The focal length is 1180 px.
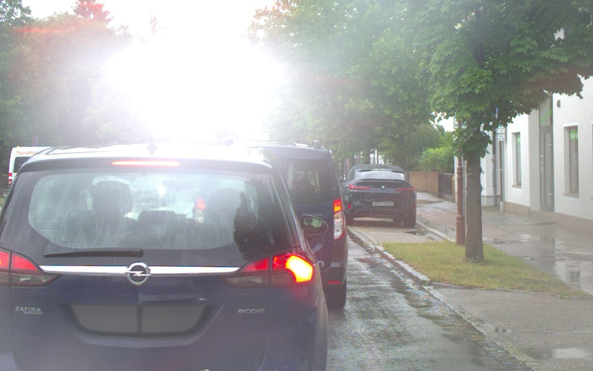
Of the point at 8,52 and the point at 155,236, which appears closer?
the point at 155,236

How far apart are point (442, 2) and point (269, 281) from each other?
11347 mm

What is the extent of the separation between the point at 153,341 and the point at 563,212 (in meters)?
25.2

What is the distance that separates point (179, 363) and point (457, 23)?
1290cm

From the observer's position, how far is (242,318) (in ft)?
17.7

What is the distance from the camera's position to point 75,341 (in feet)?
17.6

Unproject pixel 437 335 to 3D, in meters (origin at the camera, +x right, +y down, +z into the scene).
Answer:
(1.33, 1.41, 11.22)

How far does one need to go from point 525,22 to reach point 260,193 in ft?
41.8

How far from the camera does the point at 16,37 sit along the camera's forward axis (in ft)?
156

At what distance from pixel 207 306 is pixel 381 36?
3904 centimetres

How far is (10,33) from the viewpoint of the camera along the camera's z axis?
47332 millimetres

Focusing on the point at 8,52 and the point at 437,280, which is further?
the point at 8,52

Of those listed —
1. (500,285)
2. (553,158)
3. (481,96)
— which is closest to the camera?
(500,285)

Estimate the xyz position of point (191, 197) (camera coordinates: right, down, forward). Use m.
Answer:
(-0.48, 0.05, 5.42)

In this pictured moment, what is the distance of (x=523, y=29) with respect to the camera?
53.3 feet

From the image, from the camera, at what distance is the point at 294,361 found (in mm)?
5389

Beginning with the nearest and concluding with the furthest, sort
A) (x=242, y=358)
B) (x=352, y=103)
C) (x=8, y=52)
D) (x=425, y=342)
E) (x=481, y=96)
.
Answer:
(x=242, y=358) → (x=425, y=342) → (x=481, y=96) → (x=352, y=103) → (x=8, y=52)

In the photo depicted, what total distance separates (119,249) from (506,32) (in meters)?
11.8

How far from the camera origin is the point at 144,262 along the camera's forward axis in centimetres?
534

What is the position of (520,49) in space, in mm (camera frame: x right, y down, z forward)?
(3236, -1943, 17075)

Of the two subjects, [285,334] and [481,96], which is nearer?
[285,334]

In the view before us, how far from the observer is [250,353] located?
5367mm

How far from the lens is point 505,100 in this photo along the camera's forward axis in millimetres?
16535
